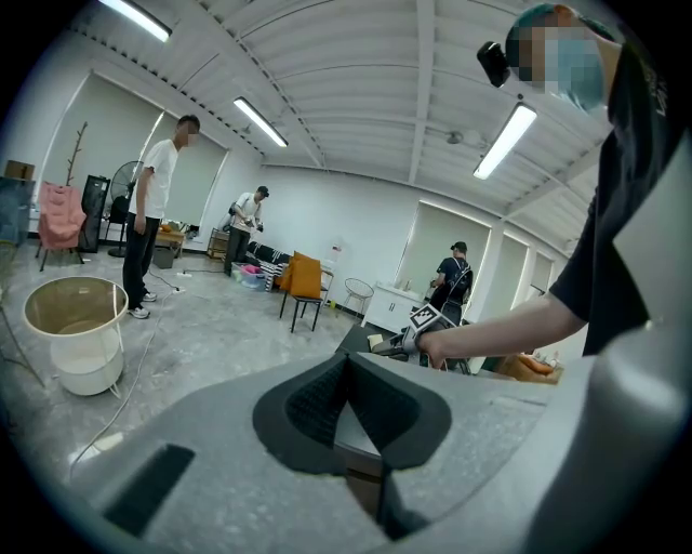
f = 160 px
Guess how far the spot at pixel 413,235 is from the lens. Roughly 2.98 meters from the viewpoint.
Guess how far the spot at pixel 196,232 is from the lens. Roughly 3.02 meters from the viewpoint.
Guess how far the spot at pixel 236,300 is from the lens. Roughly 2.00 meters from the viewpoint.
Guess how far the spot at pixel 203,189 is from the lens. Roughly 2.83 meters from the viewpoint.
